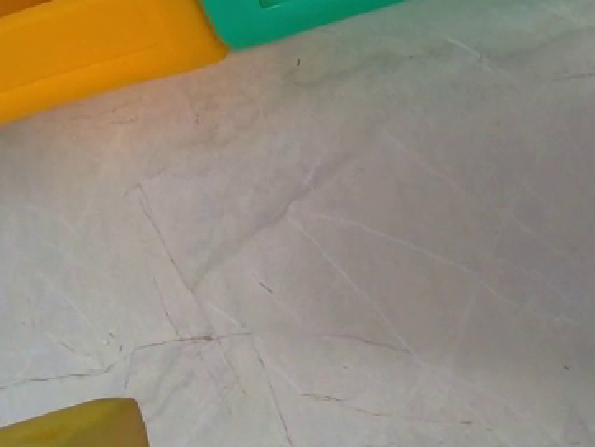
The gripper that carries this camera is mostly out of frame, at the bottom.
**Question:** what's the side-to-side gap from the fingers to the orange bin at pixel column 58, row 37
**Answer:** Left by 98mm

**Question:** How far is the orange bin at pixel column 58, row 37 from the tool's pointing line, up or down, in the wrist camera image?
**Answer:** Up by 30mm

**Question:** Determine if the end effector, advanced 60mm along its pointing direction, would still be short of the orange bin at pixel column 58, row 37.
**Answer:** Yes

